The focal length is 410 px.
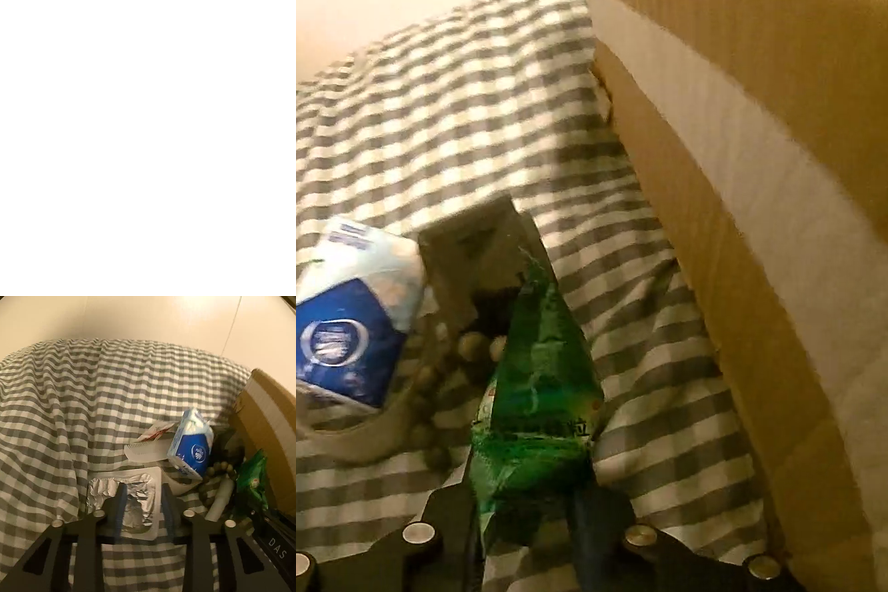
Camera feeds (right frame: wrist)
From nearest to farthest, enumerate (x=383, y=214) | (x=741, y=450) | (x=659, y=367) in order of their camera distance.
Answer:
(x=741, y=450) < (x=659, y=367) < (x=383, y=214)

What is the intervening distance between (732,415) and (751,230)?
0.086 meters

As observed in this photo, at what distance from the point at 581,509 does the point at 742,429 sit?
0.078 metres

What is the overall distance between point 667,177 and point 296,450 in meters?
0.198

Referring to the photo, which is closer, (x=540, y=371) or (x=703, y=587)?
(x=703, y=587)

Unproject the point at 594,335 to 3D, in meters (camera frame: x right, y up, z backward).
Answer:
(0.001, -0.017, -0.174)

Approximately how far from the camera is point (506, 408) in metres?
0.092

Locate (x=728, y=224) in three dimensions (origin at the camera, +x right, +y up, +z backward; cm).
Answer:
(3.2, 1.7, -9.2)

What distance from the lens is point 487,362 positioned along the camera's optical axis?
0.139 metres

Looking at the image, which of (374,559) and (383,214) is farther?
(383,214)

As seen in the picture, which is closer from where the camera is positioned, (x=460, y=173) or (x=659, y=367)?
(x=659, y=367)

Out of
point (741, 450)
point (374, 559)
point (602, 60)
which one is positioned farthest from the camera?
point (602, 60)

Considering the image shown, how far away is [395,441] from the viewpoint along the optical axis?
14.7 centimetres

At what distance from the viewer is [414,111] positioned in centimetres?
22.9

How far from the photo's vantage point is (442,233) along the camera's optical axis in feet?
0.505

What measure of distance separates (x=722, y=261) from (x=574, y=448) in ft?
0.195

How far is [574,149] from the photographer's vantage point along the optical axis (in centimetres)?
23.2

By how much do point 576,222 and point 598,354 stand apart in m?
0.080

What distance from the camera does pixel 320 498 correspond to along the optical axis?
0.134m

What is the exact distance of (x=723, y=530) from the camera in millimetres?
114

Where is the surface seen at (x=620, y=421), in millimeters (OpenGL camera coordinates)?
(10, -43, -140)

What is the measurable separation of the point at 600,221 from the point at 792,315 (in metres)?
0.153

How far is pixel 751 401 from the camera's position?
0.101m
